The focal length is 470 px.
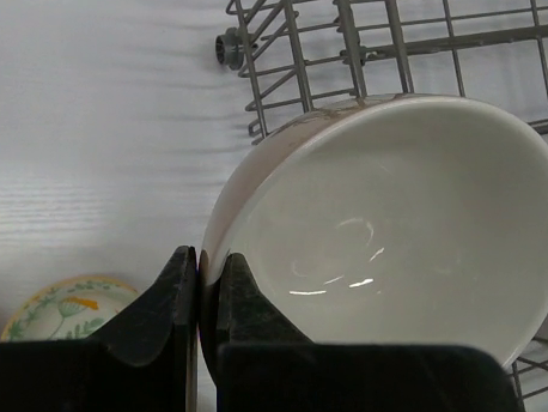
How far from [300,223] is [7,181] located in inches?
11.56

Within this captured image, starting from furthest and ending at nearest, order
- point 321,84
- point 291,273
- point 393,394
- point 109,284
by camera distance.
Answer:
point 321,84 > point 109,284 > point 291,273 > point 393,394

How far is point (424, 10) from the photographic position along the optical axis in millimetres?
491

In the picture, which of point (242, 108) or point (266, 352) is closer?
point (266, 352)

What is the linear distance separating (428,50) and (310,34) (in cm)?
12.1

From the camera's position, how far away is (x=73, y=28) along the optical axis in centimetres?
38.4

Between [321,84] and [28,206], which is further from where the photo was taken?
[321,84]

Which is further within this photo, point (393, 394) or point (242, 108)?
point (242, 108)

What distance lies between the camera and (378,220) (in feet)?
0.604

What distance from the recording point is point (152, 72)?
40.5cm

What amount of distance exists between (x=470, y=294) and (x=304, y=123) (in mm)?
94

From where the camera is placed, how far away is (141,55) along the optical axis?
1.321 feet

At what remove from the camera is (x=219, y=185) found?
422mm

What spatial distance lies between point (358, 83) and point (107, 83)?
9.55 inches

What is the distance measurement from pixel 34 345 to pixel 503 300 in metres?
0.167

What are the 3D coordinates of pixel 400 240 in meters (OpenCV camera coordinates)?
(0.048, 0.013, 0.186)

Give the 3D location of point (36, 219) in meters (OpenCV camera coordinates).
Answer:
(-0.195, 0.011, 0.368)

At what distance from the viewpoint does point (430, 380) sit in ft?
0.110

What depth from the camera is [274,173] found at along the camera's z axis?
0.367 ft

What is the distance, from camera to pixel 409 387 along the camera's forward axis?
33mm

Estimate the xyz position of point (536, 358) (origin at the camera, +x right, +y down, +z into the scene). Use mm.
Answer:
(283, 165, 527)

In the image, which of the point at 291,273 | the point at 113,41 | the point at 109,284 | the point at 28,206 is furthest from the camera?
the point at 113,41

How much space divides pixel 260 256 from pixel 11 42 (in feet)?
1.071
